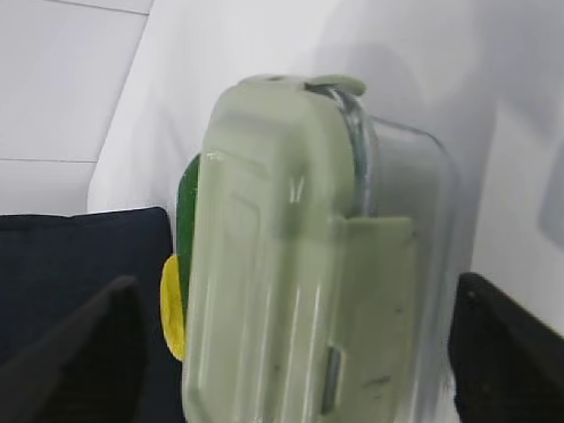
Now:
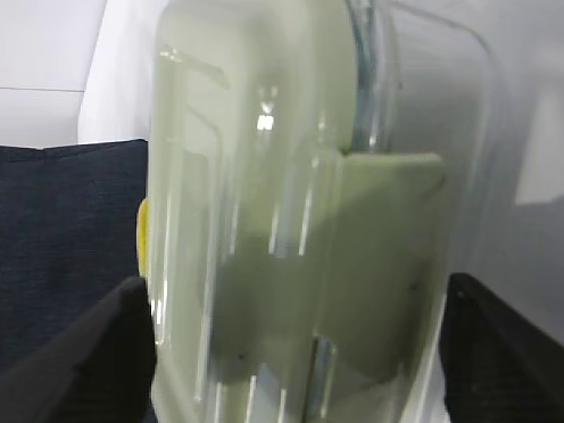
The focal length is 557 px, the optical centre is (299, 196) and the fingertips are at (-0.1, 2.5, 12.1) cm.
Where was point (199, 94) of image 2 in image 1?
[241, 184]
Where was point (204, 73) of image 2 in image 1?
[244, 169]
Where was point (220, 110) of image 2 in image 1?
[259, 194]
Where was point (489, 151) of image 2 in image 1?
[448, 217]
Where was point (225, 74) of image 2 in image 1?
[266, 169]
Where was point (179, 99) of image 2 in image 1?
[222, 187]
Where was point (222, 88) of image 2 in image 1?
[261, 179]
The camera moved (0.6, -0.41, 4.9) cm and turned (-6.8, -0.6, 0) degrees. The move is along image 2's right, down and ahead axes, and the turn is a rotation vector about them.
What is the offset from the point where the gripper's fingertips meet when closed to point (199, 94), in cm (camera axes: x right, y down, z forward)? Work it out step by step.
Same point in image 1: (241, 184)
Lens distortion: small
Without the rotation = (241, 184) rotated by (6.8, 0.6, 0) degrees = (246, 117)
Shift in x = 246 − 199 = 47 px
Pixels from centre = 246 − 299 = -53 px
Depth = (focal length × move right − pixels from centre × move ahead) ÷ shift = (557 × 0.6 − (-53) × 4.9) ÷ 47 = (334.2 − (-259.7)) ÷ 47 = 593.9 ÷ 47 = 12.6 cm
Right of the camera = (x − centre x) × depth ÷ focal length = (199 − 299) × 12.6 ÷ 557 = -2.3 cm
Down from the camera = (y − centre y) × depth ÷ focal length = (94 − 196) × 12.6 ÷ 557 = -2.3 cm
Offset = (right, down, depth) − fingertips = (-2.3, -2.3, 12.6) − (-0.1, 2.5, 12.1) = (-2.2, -4.8, 0.5) cm
Between the fingers? no
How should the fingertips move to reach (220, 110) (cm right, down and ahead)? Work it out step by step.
Same point in image 1: (259, 194)
Lens distortion: small
Without the rotation = (259, 194) rotated by (6.8, 0.6, 0) degrees = (265, 128)
Shift in x = 265 − 220 = 45 px
Pixels from centre = 265 − 299 = -34 px
Depth = (focal length × move right − pixels from centre × move ahead) ÷ shift = (557 × 0.6 − (-34) × 4.9) ÷ 45 = (334.2 − (-166.6)) ÷ 45 = 500.8 ÷ 45 = 11.1 cm
Right of the camera = (x − centre x) × depth ÷ focal length = (220 − 299) × 11.1 ÷ 557 = -1.6 cm
Down from the camera = (y − centre y) × depth ÷ focal length = (110 − 196) × 11.1 ÷ 557 = -1.7 cm
Offset = (right, down, depth) − fingertips = (-1.6, -1.7, 11.1) − (-0.1, 2.5, 12.1) = (-1.5, -4.2, -1.0) cm
Between the fingers? no
